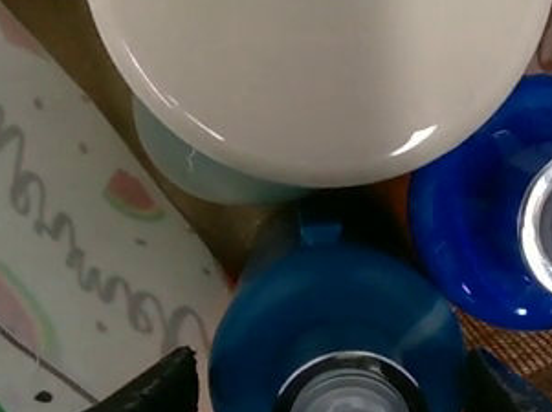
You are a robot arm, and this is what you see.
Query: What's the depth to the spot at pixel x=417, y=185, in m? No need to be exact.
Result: 0.15 meters
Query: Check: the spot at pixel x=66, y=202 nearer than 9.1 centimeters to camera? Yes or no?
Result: No
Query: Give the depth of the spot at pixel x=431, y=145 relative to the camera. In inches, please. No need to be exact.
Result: 3 inches
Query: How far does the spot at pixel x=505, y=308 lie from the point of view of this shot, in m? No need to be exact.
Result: 0.14 meters
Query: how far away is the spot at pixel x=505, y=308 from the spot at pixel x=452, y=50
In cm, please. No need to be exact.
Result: 9 centimeters
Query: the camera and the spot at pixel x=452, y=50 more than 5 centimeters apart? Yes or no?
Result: Yes
